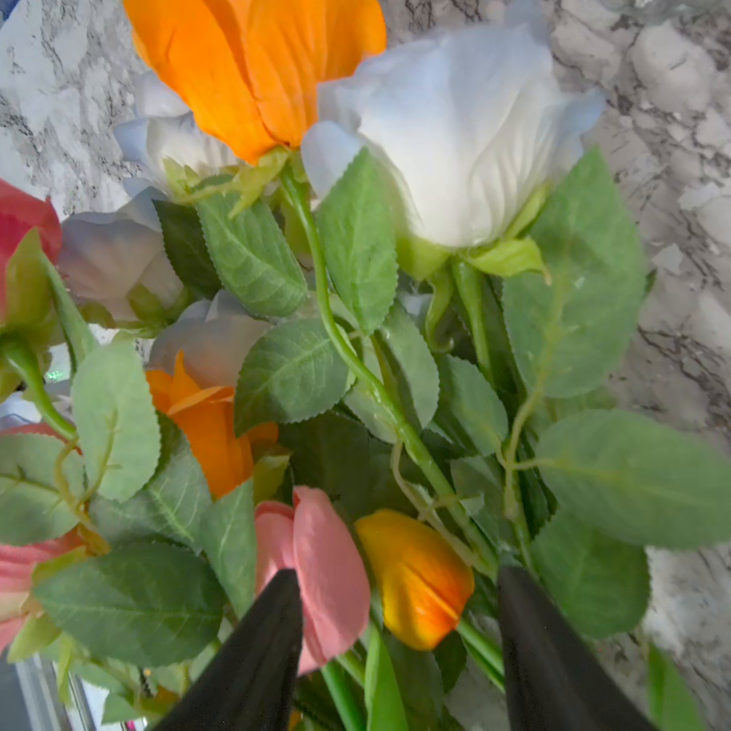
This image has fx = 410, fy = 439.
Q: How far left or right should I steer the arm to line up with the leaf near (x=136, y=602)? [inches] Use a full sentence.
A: Measured sideways from the fingers, the position of the leaf near (x=136, y=602) is 3.0 inches left.
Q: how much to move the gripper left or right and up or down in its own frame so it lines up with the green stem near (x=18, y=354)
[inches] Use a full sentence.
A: The alignment correction needed for the green stem near (x=18, y=354) in gripper coordinates is 5.0 inches left and 1.1 inches up.
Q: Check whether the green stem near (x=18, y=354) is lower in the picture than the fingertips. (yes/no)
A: No.
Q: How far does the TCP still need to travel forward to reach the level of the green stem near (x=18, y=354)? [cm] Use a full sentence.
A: For the fingertips to be even with the green stem near (x=18, y=354), the arm must advance 6.0 centimeters.
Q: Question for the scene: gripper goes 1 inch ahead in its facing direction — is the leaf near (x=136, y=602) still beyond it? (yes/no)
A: no
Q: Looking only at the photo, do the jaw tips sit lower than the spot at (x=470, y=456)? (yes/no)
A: Yes.
